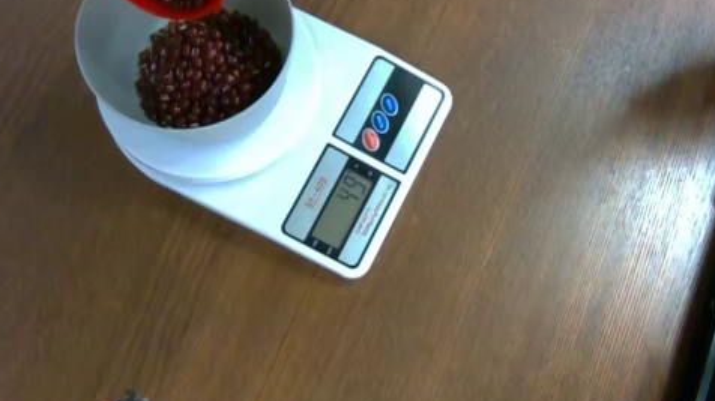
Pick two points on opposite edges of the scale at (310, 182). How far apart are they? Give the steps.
Real span: about 15.2 cm
Edges: (220, 213), (318, 20)
Span in pixels = sqrt((318 - 220)^2 + (213 - 20)^2) = 216 px
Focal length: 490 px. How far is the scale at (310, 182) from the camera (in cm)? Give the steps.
Depth = focal length * real span / span in pixels = 490 * 15.2 / 216 = 34.5 cm
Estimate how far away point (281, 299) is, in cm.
33.0
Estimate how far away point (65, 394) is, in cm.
31.4
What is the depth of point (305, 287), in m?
0.332
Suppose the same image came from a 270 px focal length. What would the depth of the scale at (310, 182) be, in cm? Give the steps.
Depth = focal length * real span / span in pixels = 270 * 15.2 / 216 = 19.0 cm
